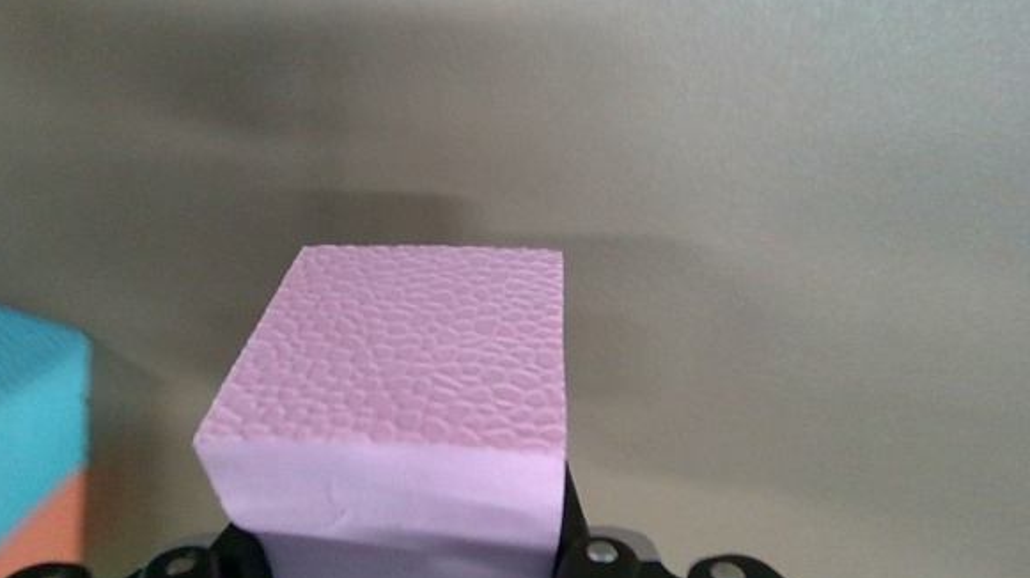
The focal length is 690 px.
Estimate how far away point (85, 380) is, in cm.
25.6
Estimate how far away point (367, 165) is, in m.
0.214
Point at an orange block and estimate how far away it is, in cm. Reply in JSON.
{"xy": [50, 536], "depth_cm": 26.1}
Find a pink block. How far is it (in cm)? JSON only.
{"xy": [382, 433], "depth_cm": 10.2}
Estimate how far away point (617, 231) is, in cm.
21.0
